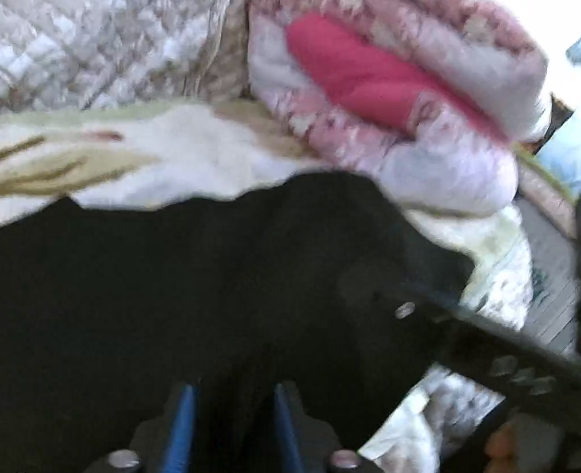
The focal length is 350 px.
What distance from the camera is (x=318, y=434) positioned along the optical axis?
88 mm

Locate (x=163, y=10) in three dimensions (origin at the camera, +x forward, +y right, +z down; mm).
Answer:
(431, -169, -353)

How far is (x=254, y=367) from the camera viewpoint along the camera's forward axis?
17.2cm

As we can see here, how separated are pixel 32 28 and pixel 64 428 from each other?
46.6 cm

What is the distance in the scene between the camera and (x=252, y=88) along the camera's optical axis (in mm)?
594

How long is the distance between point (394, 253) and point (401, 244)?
1.8 centimetres

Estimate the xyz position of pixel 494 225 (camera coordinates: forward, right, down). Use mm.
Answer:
(595, 393, -37)

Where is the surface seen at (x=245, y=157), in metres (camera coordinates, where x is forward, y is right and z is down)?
(0.366, -0.045, -0.084)

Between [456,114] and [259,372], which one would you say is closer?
[259,372]

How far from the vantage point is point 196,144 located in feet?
1.244

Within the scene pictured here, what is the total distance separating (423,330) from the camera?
12.4cm

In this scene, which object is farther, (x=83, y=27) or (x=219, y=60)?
(x=219, y=60)

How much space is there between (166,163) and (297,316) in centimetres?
20.2

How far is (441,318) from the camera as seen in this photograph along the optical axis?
0.112 m

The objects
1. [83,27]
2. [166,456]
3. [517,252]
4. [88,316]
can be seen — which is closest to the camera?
[166,456]

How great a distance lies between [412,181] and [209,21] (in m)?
0.388

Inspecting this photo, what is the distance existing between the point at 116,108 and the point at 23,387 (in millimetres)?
411

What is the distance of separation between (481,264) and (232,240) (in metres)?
0.306

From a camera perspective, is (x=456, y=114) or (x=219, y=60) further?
(x=219, y=60)

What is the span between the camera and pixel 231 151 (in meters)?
0.372

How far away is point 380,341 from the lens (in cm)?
21.6

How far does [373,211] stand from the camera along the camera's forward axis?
0.321 metres

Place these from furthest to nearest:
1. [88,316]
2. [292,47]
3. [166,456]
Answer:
[292,47] → [88,316] → [166,456]
